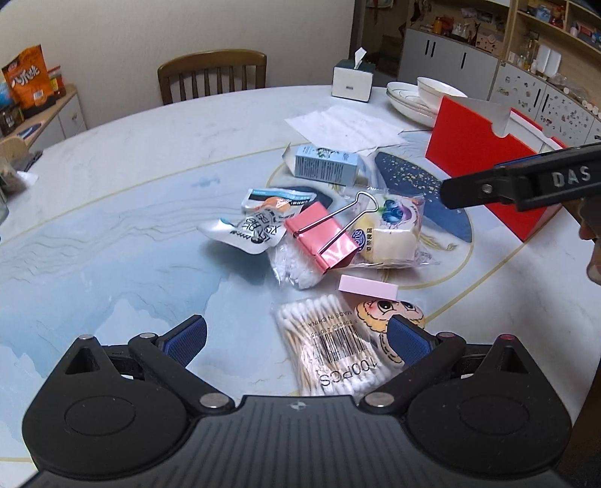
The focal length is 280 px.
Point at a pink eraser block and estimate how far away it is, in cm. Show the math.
Location: (368, 288)
Edge pixels: (339, 282), (397, 293)
Apparent size = √((397 - 339)² + (293 - 282)²) = 59 px
True size ≈ 4.1 cm
Depth = focal length × true size / apparent size = 280 × 4.1 / 59 = 19.5 cm
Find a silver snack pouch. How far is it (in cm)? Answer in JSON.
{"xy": [248, 229], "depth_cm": 21.8}
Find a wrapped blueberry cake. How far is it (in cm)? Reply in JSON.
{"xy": [391, 233], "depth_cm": 21.2}
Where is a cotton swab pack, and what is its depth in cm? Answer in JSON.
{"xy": [331, 353], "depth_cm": 16.3}
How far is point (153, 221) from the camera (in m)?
0.27
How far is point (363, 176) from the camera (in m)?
0.31
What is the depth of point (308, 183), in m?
0.32
